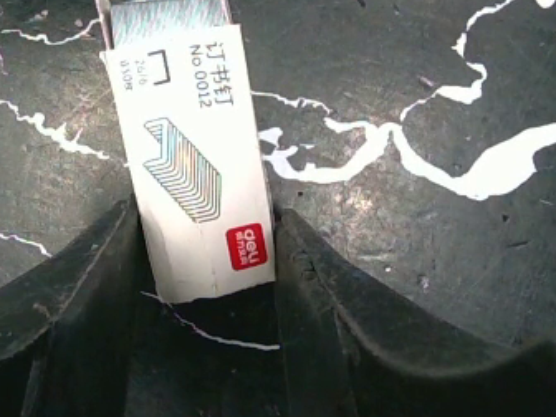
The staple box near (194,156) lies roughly 24 millimeters from the fingertips.
